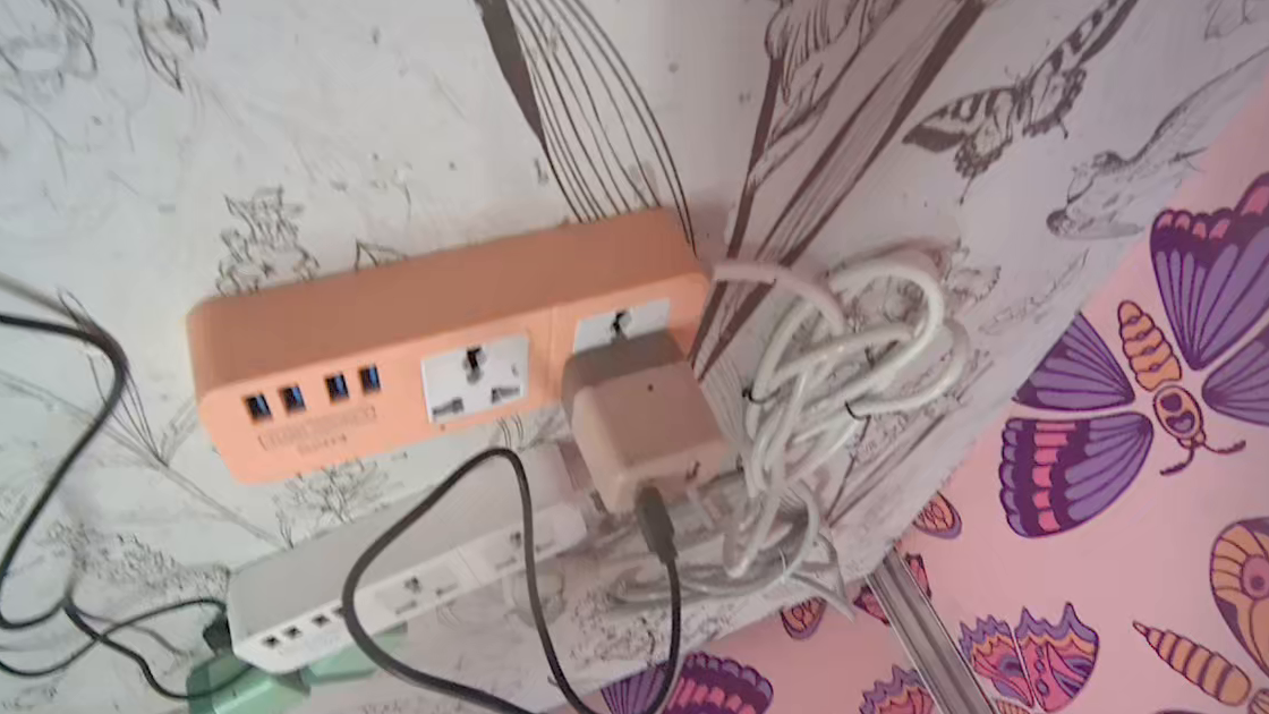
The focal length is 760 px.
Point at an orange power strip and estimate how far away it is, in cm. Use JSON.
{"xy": [348, 365], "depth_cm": 21.8}
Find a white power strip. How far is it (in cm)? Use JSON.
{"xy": [461, 550], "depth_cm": 33.2}
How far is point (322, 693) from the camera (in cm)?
47.9
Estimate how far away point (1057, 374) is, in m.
0.558
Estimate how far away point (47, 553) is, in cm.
27.8
